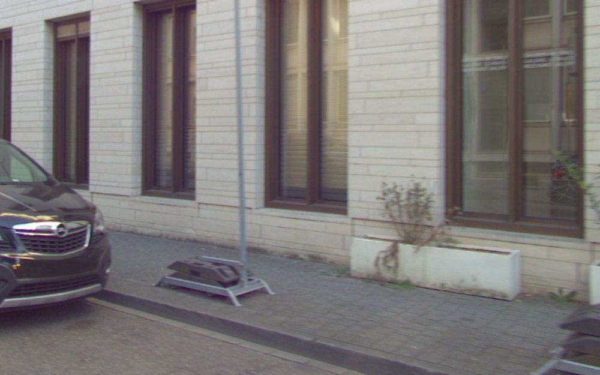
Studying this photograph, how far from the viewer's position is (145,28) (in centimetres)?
908

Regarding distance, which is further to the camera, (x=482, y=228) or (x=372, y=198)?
(x=372, y=198)

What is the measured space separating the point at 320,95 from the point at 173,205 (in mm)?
2718

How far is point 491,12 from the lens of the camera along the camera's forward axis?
8.02 metres

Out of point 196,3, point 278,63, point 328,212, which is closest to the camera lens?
point 328,212

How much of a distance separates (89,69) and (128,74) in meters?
1.01

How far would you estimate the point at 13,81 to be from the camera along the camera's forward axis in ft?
35.1

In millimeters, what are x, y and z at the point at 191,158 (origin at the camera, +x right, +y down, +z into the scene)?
(-1648, -414, 8996)

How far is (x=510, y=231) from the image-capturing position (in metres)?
6.62

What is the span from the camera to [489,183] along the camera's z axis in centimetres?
810

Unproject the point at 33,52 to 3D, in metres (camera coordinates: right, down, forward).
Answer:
(-4.90, -2.40, 10.33)

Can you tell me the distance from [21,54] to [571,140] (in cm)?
1640

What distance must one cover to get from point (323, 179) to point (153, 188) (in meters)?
3.09

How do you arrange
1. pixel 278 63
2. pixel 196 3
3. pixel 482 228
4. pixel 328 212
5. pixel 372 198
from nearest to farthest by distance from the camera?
pixel 482 228 < pixel 372 198 < pixel 328 212 < pixel 278 63 < pixel 196 3

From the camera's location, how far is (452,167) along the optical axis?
682cm

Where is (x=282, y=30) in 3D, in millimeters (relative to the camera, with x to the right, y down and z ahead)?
(-228, -2087, 8086)

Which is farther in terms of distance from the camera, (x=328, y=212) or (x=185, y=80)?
(x=185, y=80)

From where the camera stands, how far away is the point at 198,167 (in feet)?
29.5

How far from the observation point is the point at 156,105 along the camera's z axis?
9335mm

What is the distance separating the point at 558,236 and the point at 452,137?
4.47ft

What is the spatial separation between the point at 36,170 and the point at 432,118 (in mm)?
4265

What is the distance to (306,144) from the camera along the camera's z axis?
7.95 m

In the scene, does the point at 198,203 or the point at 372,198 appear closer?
the point at 372,198
